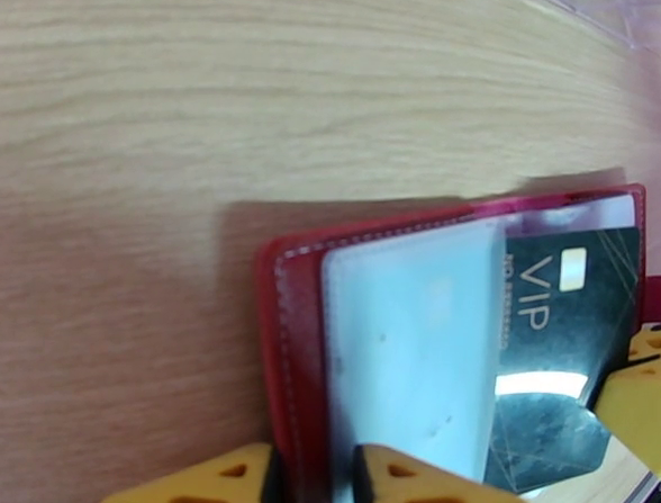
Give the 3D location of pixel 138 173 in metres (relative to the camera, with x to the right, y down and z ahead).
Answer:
(-0.032, -0.013, 0.074)

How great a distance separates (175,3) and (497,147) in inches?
3.39

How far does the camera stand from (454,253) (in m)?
0.101

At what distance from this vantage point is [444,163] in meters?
0.108

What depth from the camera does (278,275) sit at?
0.269 feet

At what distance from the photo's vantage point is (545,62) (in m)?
0.127

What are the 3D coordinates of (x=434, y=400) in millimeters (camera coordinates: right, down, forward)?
(24, 34, 104)

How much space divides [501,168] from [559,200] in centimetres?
2.2

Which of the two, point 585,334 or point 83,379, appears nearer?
point 83,379

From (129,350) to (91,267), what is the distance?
0.016m

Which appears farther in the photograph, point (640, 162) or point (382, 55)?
point (640, 162)

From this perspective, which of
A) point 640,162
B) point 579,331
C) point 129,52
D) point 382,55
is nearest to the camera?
point 129,52

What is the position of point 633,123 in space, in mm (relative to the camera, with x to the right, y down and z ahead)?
(132, -53, 166)

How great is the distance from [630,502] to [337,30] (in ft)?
1.209

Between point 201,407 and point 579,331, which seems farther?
point 579,331

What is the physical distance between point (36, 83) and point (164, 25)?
25 millimetres

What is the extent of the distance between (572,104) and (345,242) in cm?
10.3

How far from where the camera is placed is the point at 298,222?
0.090 m

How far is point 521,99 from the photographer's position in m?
0.121

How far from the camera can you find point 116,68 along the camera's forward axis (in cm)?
6.9

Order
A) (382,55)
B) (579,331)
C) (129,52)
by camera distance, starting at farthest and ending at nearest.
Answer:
(579,331) → (382,55) → (129,52)

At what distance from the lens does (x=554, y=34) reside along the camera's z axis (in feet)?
0.424

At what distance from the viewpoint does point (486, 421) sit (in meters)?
0.115
